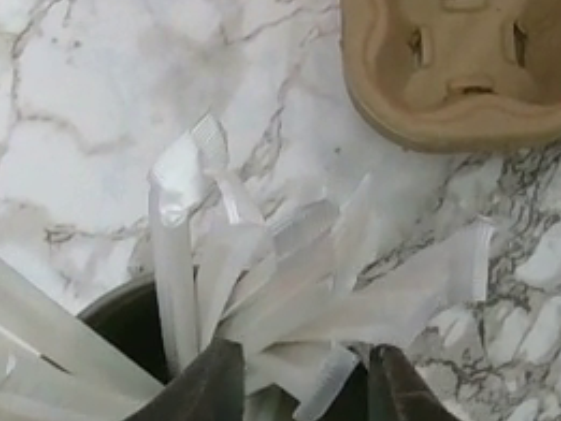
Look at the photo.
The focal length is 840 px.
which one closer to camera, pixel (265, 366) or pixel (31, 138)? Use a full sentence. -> Comparing pixel (265, 366) with pixel (31, 138), the nearer to the camera is pixel (265, 366).
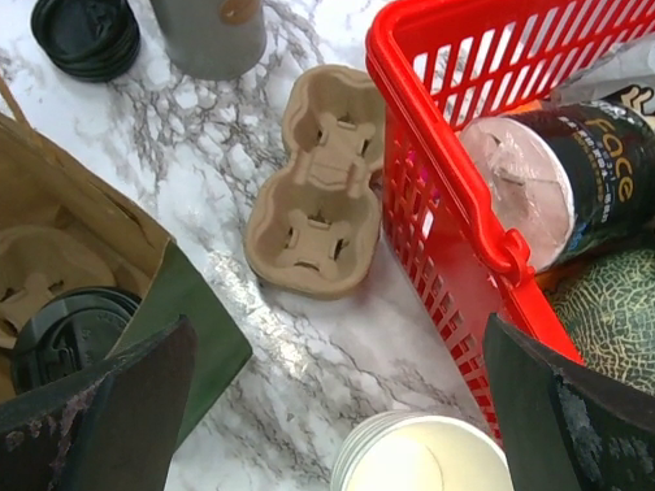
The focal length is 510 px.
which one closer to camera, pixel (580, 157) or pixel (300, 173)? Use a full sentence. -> Comparing pixel (580, 157) with pixel (300, 173), the nearer to the camera is pixel (580, 157).
